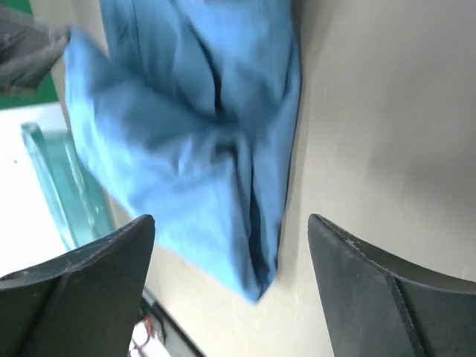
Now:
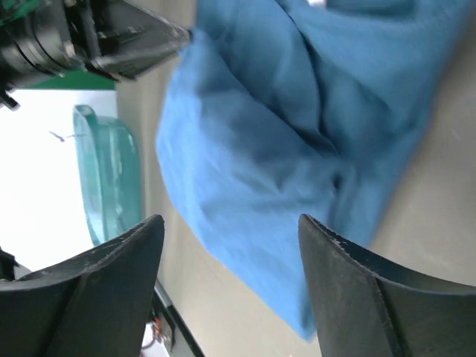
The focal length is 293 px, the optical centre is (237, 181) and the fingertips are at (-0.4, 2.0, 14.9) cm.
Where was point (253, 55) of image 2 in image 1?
[158, 48]
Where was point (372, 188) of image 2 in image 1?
[269, 153]
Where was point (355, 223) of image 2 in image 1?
[263, 187]
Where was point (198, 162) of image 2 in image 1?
[110, 160]
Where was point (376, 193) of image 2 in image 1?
[274, 156]
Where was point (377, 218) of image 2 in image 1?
[283, 179]
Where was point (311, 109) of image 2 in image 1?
[207, 92]
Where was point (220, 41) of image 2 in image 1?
[128, 39]
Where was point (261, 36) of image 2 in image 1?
[159, 29]
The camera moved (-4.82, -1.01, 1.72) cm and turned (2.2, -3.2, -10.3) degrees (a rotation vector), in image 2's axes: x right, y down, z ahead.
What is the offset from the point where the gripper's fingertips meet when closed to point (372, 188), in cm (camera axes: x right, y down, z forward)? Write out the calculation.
Match in image 1: (269, 153)
Lens distortion: small
With the camera's turn undone = (269, 153) rotated by (-2.2, 3.2, 10.3) degrees = (289, 172)
Parallax in x = 289 - 372 = -83 px
Pixels from centre = 289 - 237 = 52 px
Depth = (focal length * move right - pixels from centre * move ahead) / parallax = (293 * (-4.82) - 52 * 1.72) / (-83) = (-1412.26 - 89.44) / (-83) = -1501.7 / (-83) = 18.1 cm
Right of the camera = (x - centre x) * depth / focal length = (372 - 237) * 18.1 / 293 = 8.3 cm
Down from the camera = (y - centre y) * depth / focal length = (188 - 181) * 18.1 / 293 = 0.4 cm
Offset = (right, down, depth) - fingertips = (8.3, 0.4, 18.1) - (-0.4, 2.0, 14.9) = (8.7, -1.6, 3.2) cm
Between the fingers? no
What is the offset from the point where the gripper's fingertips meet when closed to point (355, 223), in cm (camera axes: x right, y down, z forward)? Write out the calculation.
Match in image 1: (263, 187)
Lens distortion: small
With the camera's turn undone = (263, 187) rotated by (-2.2, 3.2, 10.3) degrees = (277, 204)
Parallax in x = 277 - 355 = -78 px
Pixels from centre = 277 - 237 = 40 px
Depth = (focal length * move right - pixels from centre * move ahead) / parallax = (293 * (-4.82) - 40 * 1.72) / (-78) = (-1412.26 - 68.8) / (-78) = -1481.06 / (-78) = 19.0 cm
Right of the camera = (x - centre x) * depth / focal length = (355 - 237) * 19.0 / 293 = 7.7 cm
Down from the camera = (y - centre y) * depth / focal length = (223 - 181) * 19.0 / 293 = 2.7 cm
Offset = (right, down, depth) - fingertips = (7.7, 2.7, 19.0) - (-0.4, 2.0, 14.9) = (8.1, 0.7, 4.1) cm
Between the fingers? no
